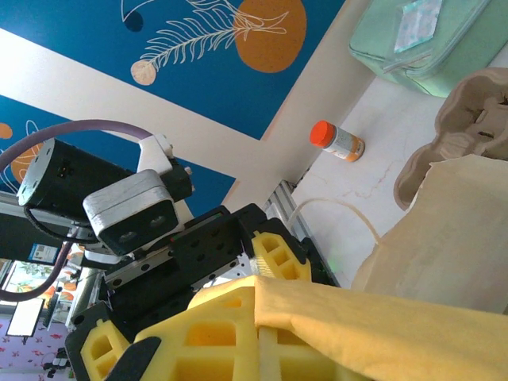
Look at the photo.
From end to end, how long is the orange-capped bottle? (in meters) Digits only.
0.116

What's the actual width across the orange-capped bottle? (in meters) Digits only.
0.050

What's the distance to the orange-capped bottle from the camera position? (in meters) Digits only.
0.605

